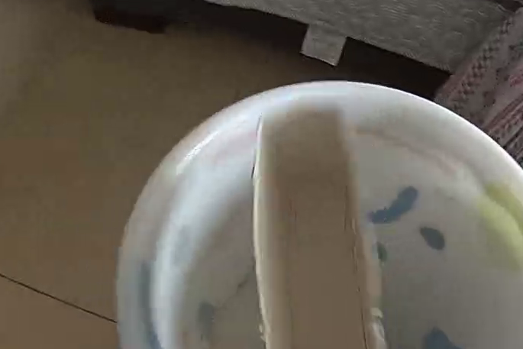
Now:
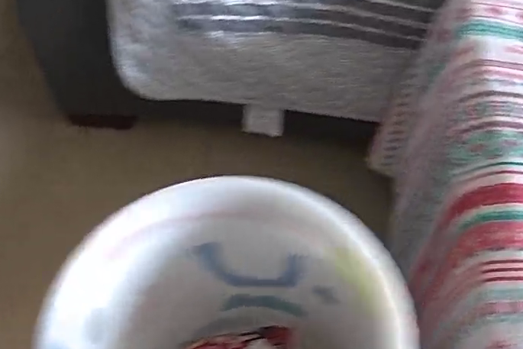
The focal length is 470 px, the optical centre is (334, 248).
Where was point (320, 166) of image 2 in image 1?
hidden
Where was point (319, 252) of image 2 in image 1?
[459, 187]
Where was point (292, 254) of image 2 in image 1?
[412, 186]
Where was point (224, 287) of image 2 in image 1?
hidden
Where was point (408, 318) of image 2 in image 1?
out of view
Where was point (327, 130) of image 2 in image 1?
[387, 68]
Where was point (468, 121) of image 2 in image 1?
out of view
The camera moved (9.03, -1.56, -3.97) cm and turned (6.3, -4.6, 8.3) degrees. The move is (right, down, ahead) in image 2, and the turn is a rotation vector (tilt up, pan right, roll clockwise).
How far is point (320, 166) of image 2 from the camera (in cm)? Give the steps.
In image 1: hidden, so can't triangulate
Depth ≈ 67.1 cm
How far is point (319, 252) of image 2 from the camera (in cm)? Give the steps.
In image 1: (459, 187)
Lens distortion: small
Without the rotation = (459, 187) rotated by (-6.3, 4.6, -8.3) degrees = (492, 218)
Disparity in x = 492 − 319 = 173 px
Pixels from centre = 492 − 334 = 158 px
Depth = (focal length × move right − pixels from centre × move ahead) / disparity = (470 × 9.03 − 158 × (-3.97)) / 173 = (4244.1 − (-627.26)) / 173 = 4871.36 / 173 = 28.2 cm
